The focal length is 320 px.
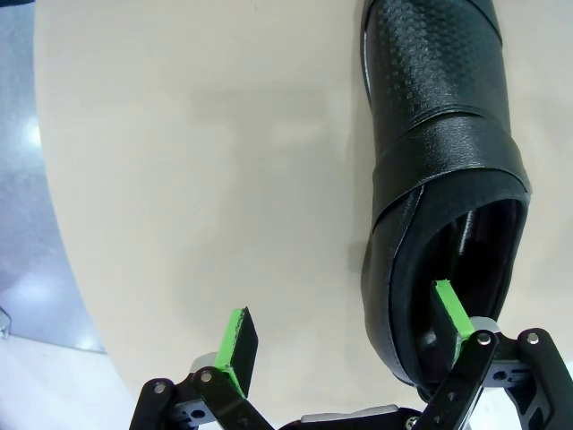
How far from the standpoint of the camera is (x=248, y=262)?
0.221 meters

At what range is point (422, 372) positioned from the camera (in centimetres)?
14.1

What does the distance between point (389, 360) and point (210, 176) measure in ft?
0.495

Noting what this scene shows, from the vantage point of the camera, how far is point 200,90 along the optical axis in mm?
180

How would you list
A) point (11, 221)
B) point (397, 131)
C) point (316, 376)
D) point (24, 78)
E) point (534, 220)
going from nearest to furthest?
point (397, 131), point (534, 220), point (316, 376), point (24, 78), point (11, 221)

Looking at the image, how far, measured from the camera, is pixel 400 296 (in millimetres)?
133

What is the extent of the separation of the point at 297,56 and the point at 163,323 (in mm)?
220

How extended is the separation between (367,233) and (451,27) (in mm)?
138

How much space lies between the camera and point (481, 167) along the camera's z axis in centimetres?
10.0

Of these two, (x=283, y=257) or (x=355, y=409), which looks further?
(x=355, y=409)

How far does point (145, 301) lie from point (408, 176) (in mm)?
214

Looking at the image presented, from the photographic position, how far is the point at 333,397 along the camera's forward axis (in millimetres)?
273

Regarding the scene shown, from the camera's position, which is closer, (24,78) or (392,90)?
(392,90)

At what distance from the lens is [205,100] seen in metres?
0.182

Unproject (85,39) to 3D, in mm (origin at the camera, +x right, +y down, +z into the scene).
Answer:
(-136, -121, 164)

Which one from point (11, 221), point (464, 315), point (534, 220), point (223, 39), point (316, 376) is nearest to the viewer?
point (464, 315)

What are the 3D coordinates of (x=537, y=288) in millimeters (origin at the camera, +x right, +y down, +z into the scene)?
(232, 64, 234)

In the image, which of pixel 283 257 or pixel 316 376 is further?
pixel 316 376

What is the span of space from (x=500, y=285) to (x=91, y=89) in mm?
272

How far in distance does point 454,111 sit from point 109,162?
0.669 feet

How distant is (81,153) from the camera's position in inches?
7.59

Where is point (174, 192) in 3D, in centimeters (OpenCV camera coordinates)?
(-7.4, -1.8, 20.3)

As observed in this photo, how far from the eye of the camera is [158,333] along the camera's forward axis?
24.7 cm
